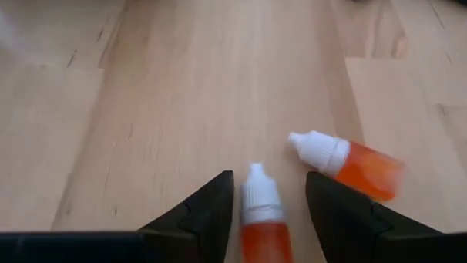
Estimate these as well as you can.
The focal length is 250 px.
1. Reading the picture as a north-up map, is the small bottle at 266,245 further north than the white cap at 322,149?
no
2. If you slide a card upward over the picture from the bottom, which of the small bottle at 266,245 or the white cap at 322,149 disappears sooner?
the small bottle
